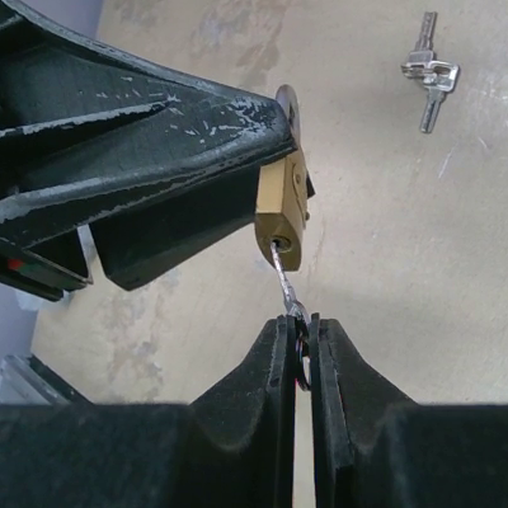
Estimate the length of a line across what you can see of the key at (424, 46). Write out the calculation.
Physical size ≈ 3.6 cm
Endpoints: (410, 78), (435, 22)
Size in the image = √((435 - 410)² + (78 - 22)²) = 61 px
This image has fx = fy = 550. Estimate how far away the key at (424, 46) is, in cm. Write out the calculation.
Depth = focal length · physical size / size in the image = 550 · 3.6 / 61 = 32.5 cm
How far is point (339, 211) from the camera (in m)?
0.357
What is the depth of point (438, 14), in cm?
32.8
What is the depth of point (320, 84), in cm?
38.2
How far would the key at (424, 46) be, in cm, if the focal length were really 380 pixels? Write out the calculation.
Depth = focal length · physical size / size in the image = 380 · 3.6 / 61 = 22.4 cm
